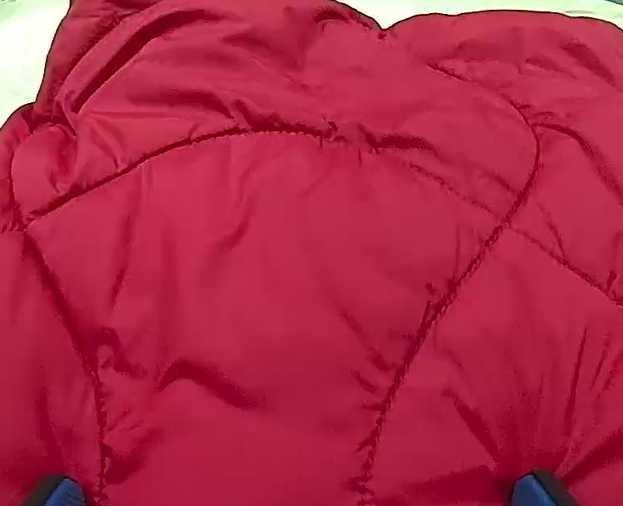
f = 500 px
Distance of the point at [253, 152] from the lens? It's 14.3 centimetres away.
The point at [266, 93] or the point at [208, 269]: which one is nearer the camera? Pretty sure it's the point at [208, 269].
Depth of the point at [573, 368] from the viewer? 10.5 centimetres.
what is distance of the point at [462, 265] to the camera Close to 12.0 centimetres.
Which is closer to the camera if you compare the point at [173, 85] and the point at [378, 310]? The point at [378, 310] sits closer.
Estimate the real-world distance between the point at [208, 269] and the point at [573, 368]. 8.9 centimetres or so.
